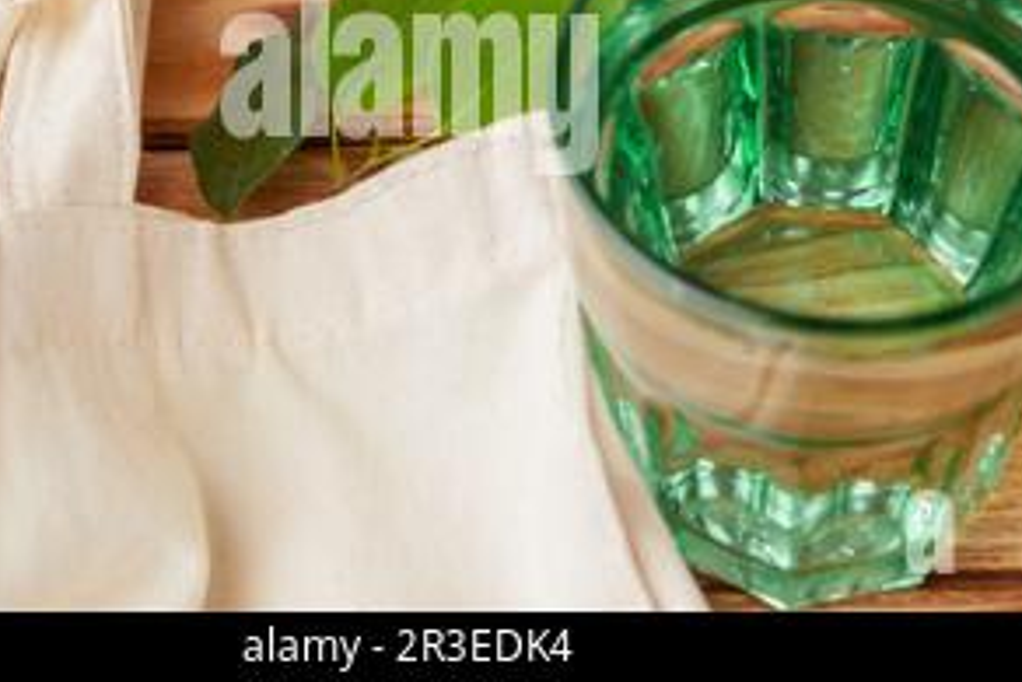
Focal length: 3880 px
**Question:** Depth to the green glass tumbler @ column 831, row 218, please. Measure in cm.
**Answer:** 65.5cm

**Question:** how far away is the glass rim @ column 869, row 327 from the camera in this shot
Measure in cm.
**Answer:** 55.6cm

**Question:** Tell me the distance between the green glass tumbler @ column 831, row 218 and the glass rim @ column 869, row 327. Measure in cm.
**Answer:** 9.9cm

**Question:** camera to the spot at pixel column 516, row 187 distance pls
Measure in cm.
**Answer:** 64.8cm

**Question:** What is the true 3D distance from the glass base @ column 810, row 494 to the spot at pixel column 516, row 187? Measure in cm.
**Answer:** 7.6cm

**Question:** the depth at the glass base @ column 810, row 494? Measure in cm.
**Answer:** 61.0cm

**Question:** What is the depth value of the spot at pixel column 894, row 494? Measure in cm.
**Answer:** 61.5cm

